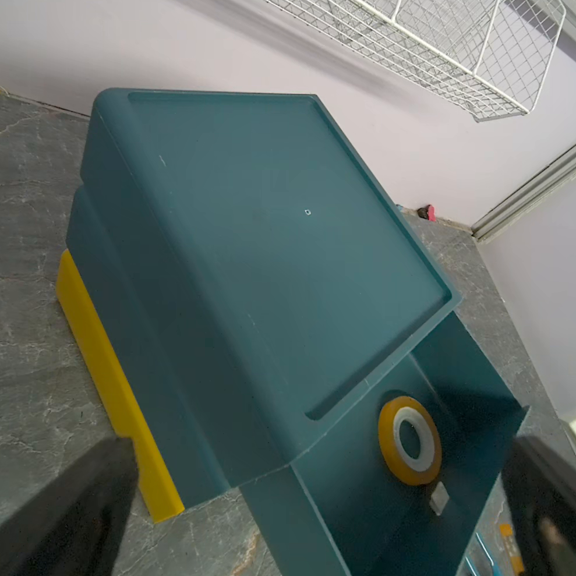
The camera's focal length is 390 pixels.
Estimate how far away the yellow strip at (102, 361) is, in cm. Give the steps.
Physical size ≈ 19.8 cm
Opposite edges: (60, 264), (169, 517)
Apparent size = √((169 − 60)² + (517 − 264)²) = 275 px
Depth = focal length × physical size ÷ apparent size = 390 × 19.8 ÷ 275 = 28.1 cm
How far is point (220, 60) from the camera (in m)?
0.495
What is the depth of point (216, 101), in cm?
26.1
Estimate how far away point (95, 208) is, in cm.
23.8
